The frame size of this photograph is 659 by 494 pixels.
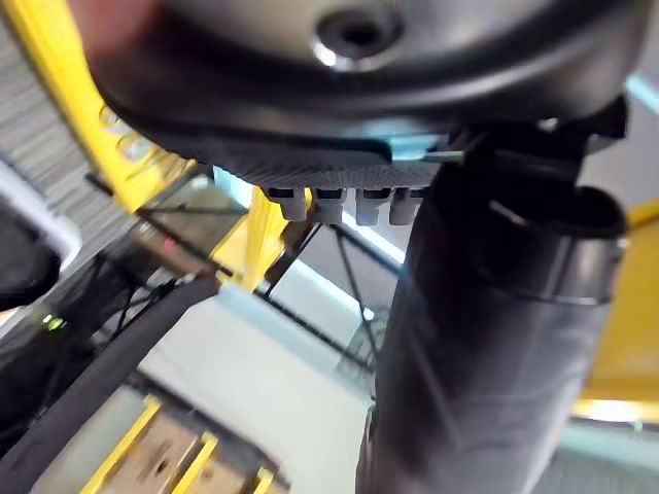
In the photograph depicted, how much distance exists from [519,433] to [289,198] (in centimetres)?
9.4

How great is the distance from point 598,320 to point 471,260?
0.068ft

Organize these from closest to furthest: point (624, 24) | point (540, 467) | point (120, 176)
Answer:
point (624, 24) → point (540, 467) → point (120, 176)

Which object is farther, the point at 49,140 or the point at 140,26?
the point at 49,140

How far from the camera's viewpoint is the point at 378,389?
76mm

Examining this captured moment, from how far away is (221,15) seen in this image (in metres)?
0.039

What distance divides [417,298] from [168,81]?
53 mm

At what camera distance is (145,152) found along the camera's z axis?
0.923 metres

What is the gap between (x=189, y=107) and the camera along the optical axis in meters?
0.047

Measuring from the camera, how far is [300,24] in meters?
0.039

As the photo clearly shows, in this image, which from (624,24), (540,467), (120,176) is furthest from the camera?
(120,176)

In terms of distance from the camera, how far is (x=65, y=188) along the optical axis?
1.101 meters

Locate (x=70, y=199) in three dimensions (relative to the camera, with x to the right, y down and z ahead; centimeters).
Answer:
(-102.8, -24.2, 115.1)

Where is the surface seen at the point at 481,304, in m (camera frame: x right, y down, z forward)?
(0.022, 0.006, 0.048)

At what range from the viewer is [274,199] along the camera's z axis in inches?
4.47

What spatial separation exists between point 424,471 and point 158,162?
1167mm

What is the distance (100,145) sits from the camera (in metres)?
0.794

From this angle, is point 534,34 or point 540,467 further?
point 540,467

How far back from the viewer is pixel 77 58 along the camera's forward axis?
24.43 inches

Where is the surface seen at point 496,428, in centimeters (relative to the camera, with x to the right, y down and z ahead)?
(2.8, 3.0, 5.5)

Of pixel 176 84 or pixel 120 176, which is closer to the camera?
pixel 176 84

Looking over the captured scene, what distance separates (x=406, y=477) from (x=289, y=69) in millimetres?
81
